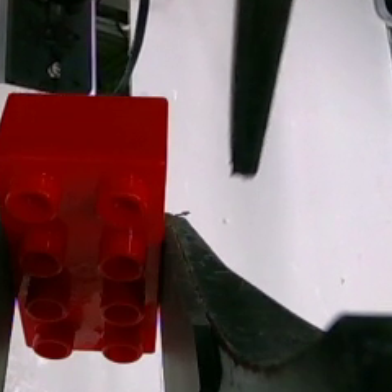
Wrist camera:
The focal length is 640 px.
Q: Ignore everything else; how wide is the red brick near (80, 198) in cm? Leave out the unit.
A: 3.1
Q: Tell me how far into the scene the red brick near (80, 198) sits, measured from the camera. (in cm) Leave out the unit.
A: 11.9
